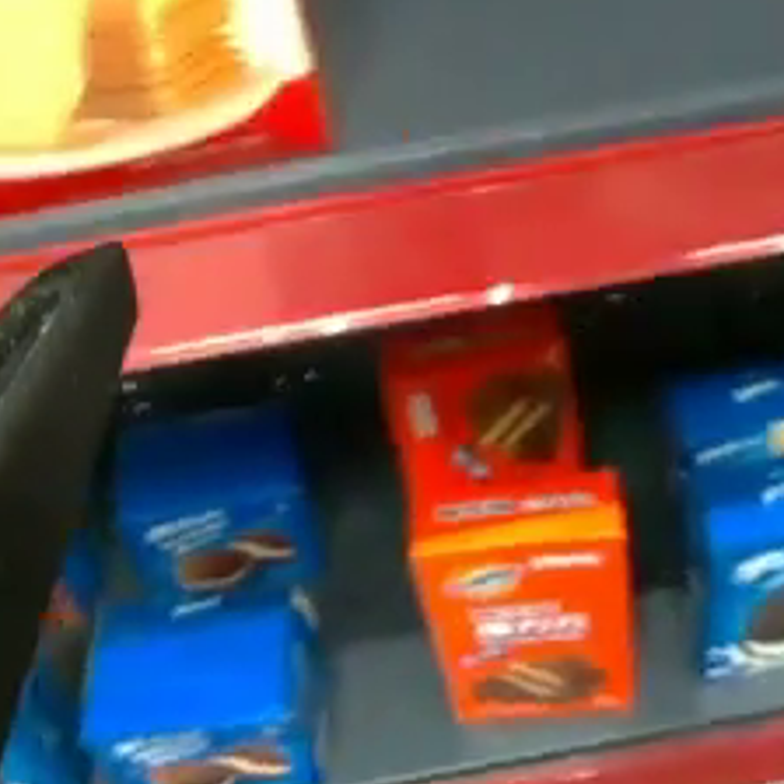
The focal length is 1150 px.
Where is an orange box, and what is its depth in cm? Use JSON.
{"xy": [512, 551], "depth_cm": 63.1}
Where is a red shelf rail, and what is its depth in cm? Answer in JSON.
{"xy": [670, 204], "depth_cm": 35.7}
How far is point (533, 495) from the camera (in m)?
0.641
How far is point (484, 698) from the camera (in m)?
0.700
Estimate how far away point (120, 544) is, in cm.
71.2
